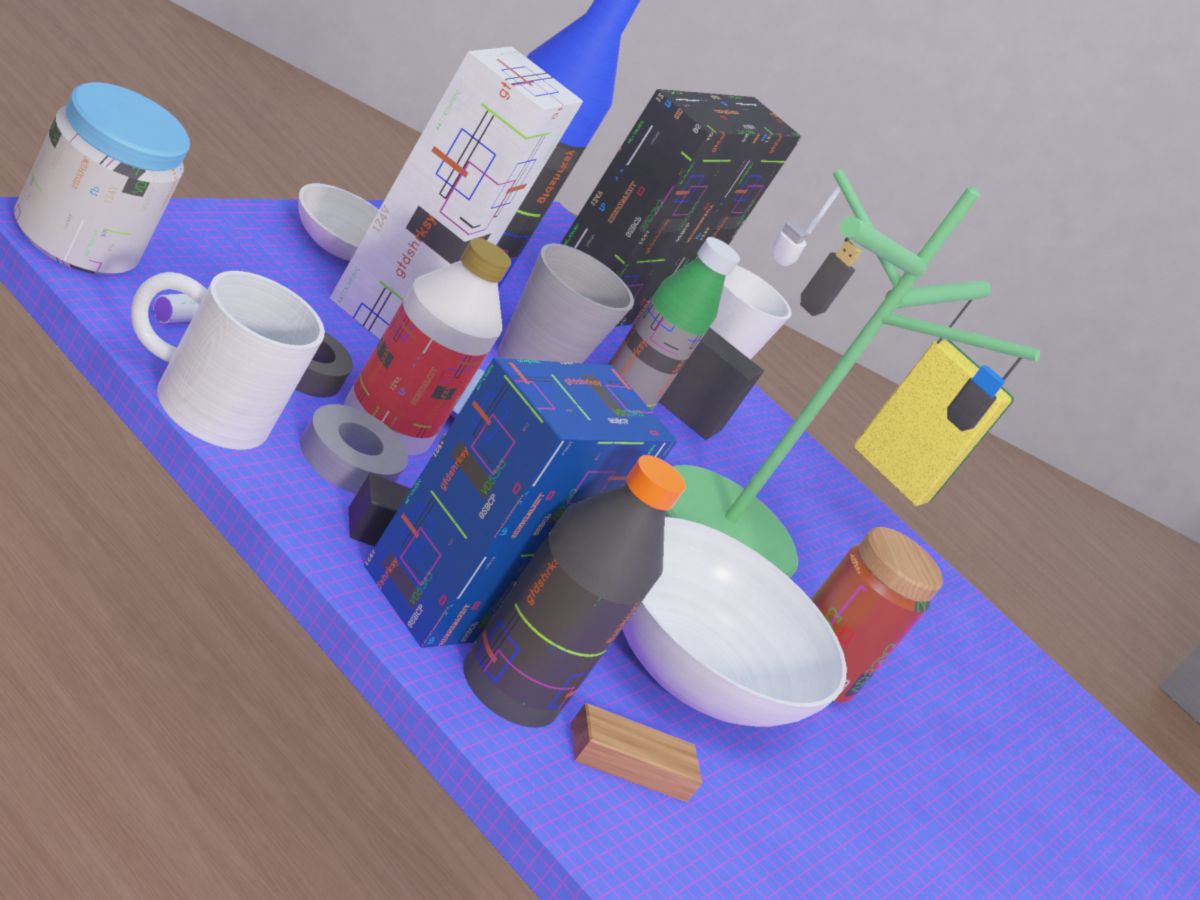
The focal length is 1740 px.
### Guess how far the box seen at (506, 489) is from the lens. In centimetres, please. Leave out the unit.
95.9

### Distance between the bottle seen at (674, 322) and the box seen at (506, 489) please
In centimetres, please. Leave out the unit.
40.5

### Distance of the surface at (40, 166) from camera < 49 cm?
no

